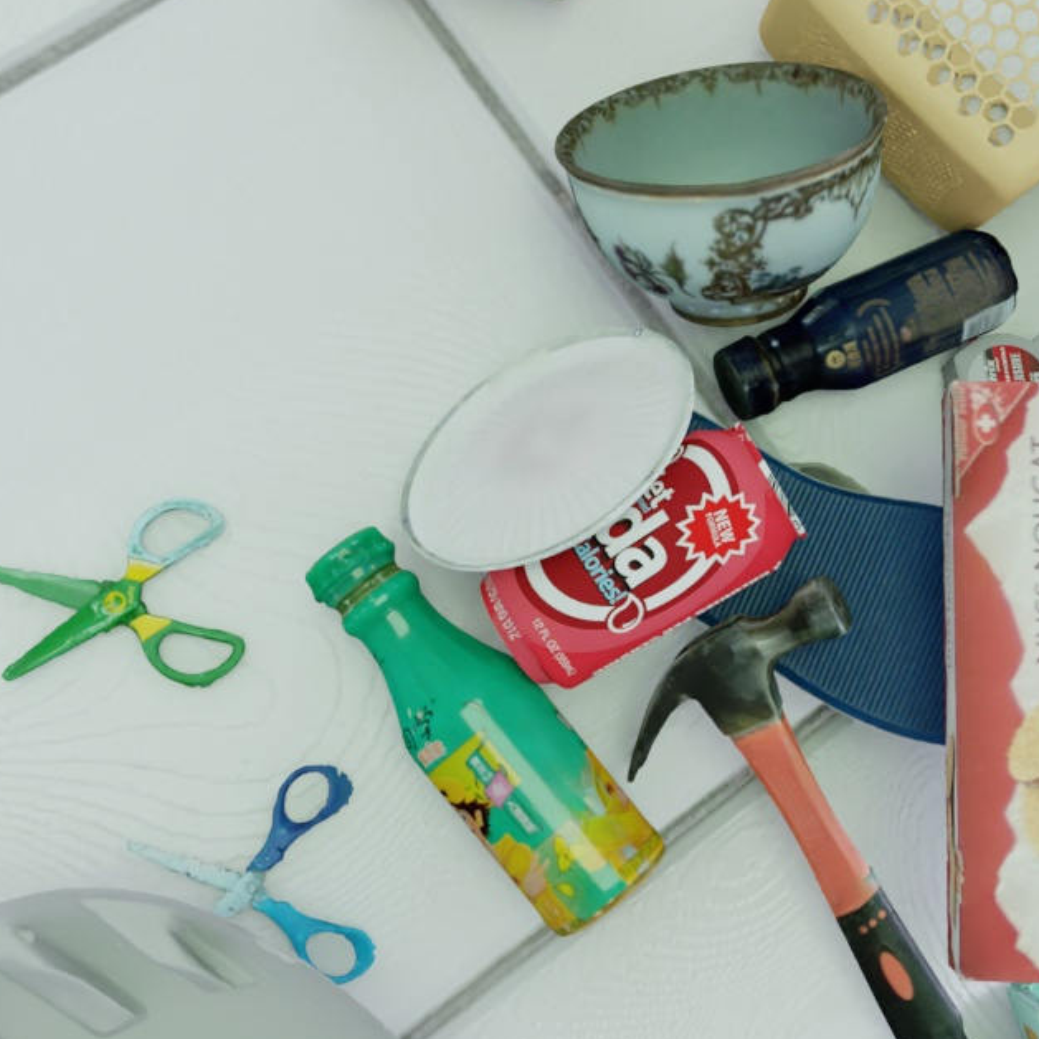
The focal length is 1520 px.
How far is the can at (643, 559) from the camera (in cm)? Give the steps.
Edge pixels: (503, 643), (772, 476)
Actual size across the line of sight ~ 14.8 cm
Size in the image = sqrt((772 - 503)**2 + (643 - 476)**2) = 317 px
Depth = focal length * actual size / size in the image = 1520 * 14.8 / 317 = 71.0 cm
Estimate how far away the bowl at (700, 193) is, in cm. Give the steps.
Edge pixels: (555, 147), (882, 147)
Actual size across the line of sight ~ 16.2 cm
Size in the image = 882 - 555 = 327 px
Depth = focal length * actual size / size in the image = 1520 * 16.2 / 327 = 75.3 cm
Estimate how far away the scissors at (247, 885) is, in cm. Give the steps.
Edge pixels: (129, 846), (373, 961)
Actual size across the line of sight ~ 12.8 cm
Size in the image = sqrt((373 - 129)**2 + (961 - 846)**2) = 270 px
Depth = focal length * actual size / size in the image = 1520 * 12.8 / 270 = 72.1 cm
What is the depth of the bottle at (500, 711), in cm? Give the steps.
Edge pixels: (332, 548), (619, 897)
Actual size across the line of sight ~ 21.3 cm
Size in the image = sqrt((619 - 332)**2 + (897 - 548)**2) = 452 px
Depth = focal length * actual size / size in the image = 1520 * 21.3 / 452 = 71.6 cm
